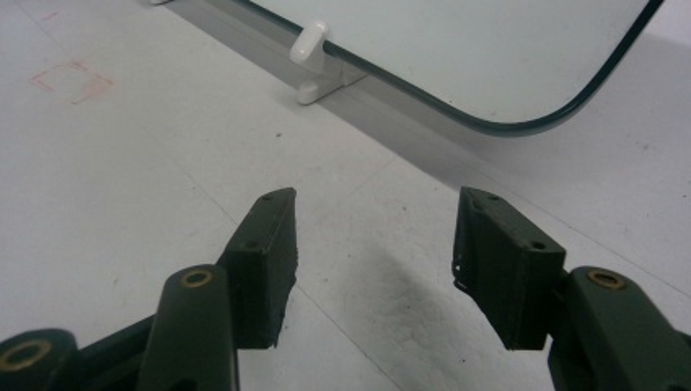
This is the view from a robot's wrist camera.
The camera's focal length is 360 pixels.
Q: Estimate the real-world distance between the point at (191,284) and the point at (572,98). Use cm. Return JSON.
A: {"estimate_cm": 13.0}
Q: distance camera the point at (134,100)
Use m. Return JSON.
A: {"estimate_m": 0.192}
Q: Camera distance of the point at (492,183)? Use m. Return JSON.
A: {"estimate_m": 0.156}
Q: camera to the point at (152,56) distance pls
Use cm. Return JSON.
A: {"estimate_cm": 21.8}
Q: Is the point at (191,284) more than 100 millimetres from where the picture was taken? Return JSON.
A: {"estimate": false}
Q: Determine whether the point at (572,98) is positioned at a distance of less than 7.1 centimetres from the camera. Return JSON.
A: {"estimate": false}
